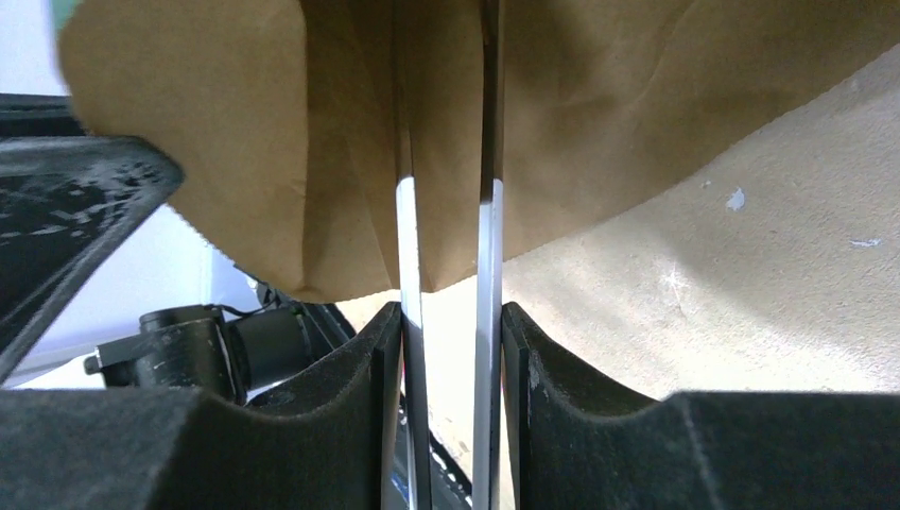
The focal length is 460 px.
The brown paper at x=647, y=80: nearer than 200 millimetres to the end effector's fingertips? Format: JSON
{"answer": true}
